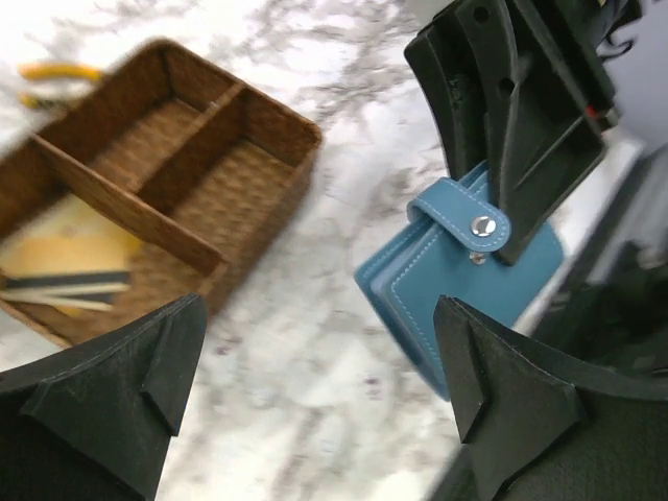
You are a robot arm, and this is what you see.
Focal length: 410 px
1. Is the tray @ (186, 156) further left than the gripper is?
yes
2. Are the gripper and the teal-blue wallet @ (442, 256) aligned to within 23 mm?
no
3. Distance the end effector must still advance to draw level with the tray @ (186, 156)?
Looks like 8.4 in.
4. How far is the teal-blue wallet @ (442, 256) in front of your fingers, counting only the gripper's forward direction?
1.3 in forward.
